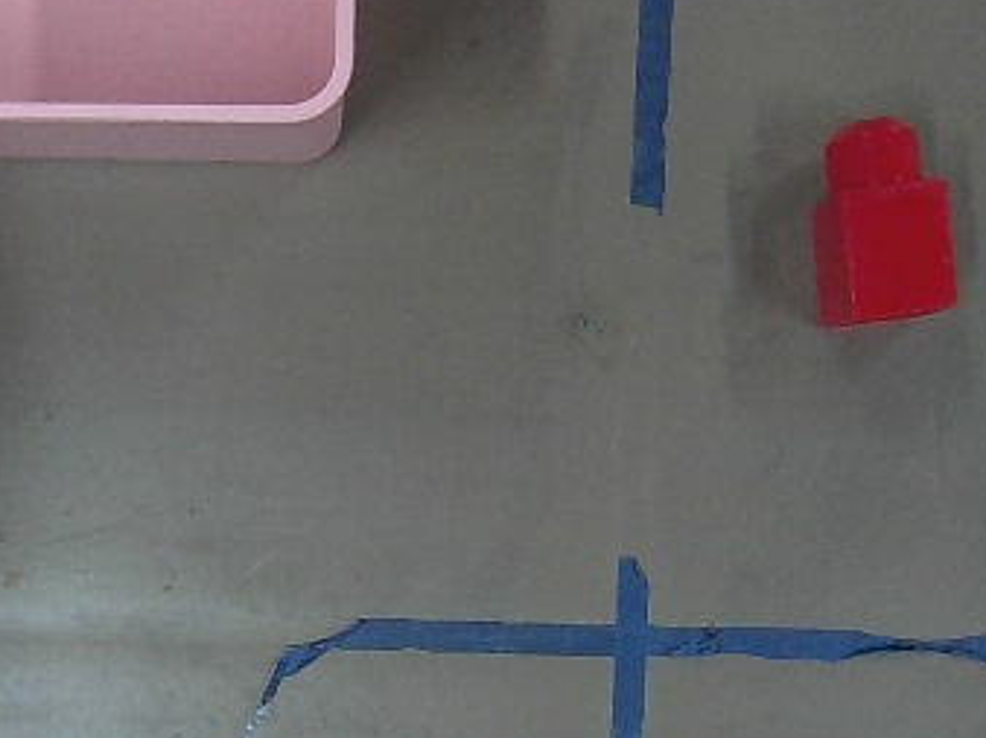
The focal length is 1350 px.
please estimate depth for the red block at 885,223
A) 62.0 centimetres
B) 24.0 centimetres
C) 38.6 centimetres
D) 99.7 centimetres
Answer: C
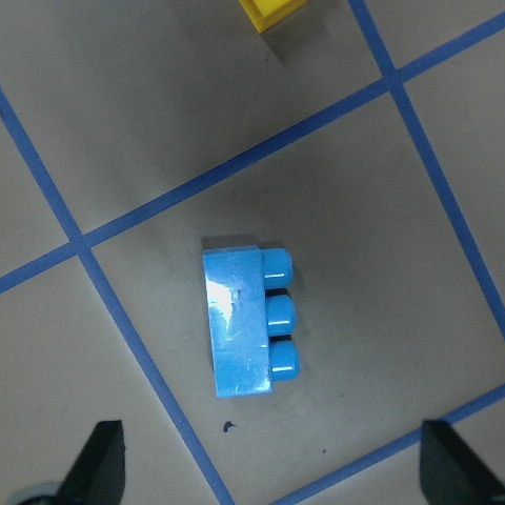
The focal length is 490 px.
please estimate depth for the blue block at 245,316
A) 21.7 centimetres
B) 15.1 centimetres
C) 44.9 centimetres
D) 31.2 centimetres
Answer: D
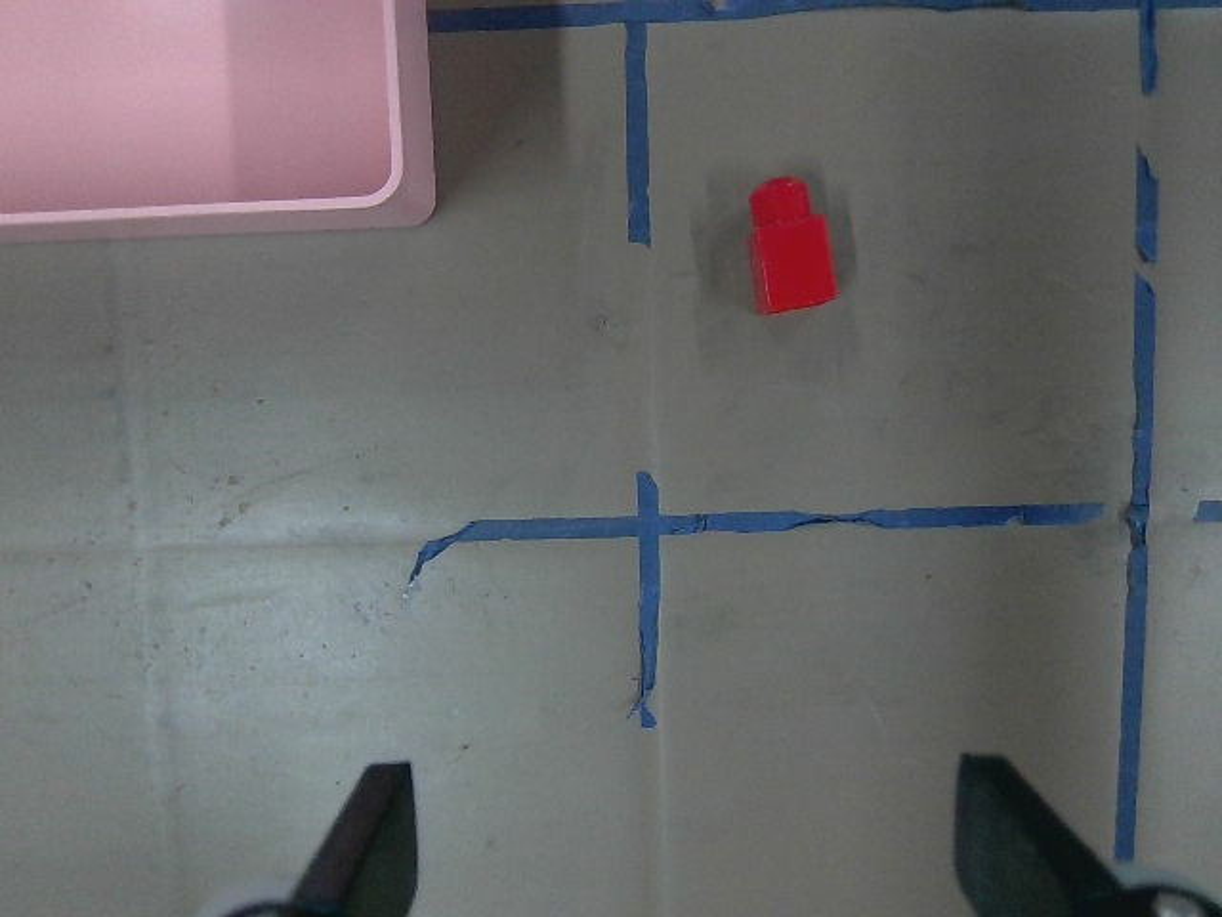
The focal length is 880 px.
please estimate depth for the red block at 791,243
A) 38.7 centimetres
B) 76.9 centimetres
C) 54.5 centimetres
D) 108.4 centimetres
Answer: A
